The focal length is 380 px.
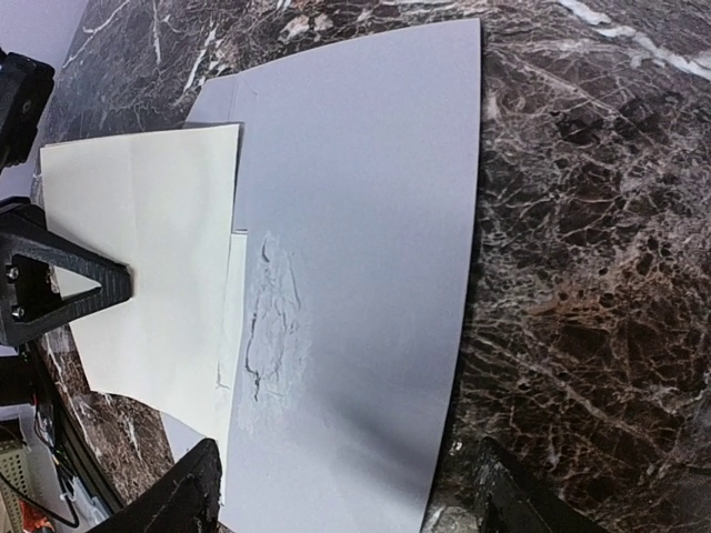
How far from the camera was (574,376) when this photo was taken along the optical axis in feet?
0.279

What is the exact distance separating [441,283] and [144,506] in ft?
0.305

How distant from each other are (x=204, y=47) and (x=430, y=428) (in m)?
0.211

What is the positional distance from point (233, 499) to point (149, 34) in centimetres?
30.5

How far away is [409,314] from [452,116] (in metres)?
0.061

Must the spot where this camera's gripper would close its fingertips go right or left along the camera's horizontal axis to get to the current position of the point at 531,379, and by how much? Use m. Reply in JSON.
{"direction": "right", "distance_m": 0.050}

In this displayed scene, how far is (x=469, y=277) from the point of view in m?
0.102

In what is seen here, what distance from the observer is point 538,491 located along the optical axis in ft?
0.207

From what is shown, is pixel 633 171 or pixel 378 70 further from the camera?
pixel 378 70

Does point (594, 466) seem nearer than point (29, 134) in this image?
Yes

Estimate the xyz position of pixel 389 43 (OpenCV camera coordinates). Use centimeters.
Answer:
(1.5, -7.8, 11.7)

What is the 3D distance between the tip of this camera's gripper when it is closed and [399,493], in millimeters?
33

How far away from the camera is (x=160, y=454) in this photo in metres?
0.189

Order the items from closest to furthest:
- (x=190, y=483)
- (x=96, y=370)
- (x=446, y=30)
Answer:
(x=190, y=483) → (x=446, y=30) → (x=96, y=370)

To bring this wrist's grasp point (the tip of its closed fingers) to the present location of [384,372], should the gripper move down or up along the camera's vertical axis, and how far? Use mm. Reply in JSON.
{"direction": "up", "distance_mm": 20}

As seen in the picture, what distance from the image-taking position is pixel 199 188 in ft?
0.511

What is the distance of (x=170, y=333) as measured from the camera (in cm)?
16.8

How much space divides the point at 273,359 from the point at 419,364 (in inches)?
2.24

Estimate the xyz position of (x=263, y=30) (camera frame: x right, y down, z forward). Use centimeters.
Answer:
(-3.8, -11.0, 15.1)

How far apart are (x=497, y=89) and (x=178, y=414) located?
0.198 meters

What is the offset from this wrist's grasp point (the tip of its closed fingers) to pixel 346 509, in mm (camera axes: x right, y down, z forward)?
(0, 36, 26)

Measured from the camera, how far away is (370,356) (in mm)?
117

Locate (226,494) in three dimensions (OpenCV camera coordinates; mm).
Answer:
(-57, 109, 155)

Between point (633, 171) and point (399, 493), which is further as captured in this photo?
point (399, 493)

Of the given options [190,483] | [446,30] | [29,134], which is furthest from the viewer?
[29,134]

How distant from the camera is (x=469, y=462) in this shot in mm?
99

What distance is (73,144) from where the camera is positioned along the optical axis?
5.37 inches
